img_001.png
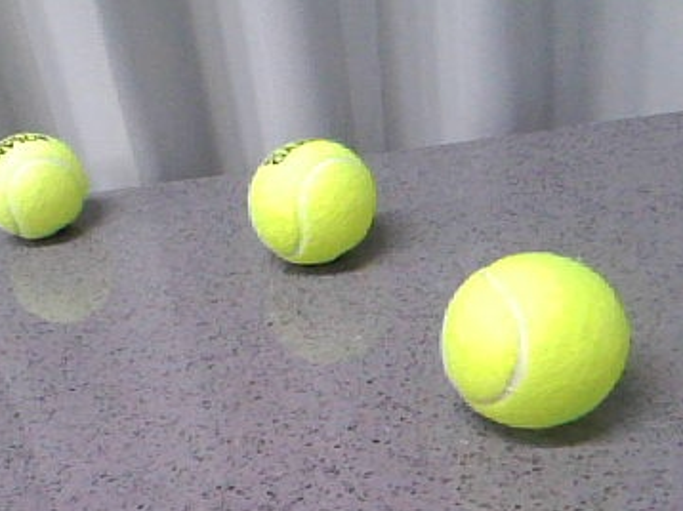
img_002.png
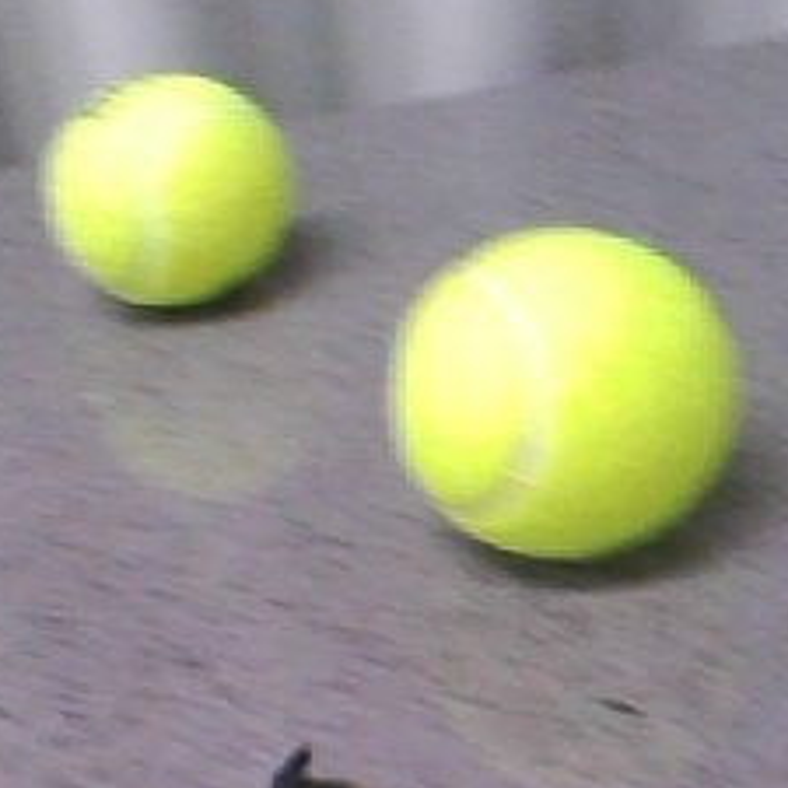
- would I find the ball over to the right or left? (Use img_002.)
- Right.
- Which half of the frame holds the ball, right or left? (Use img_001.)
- Right.
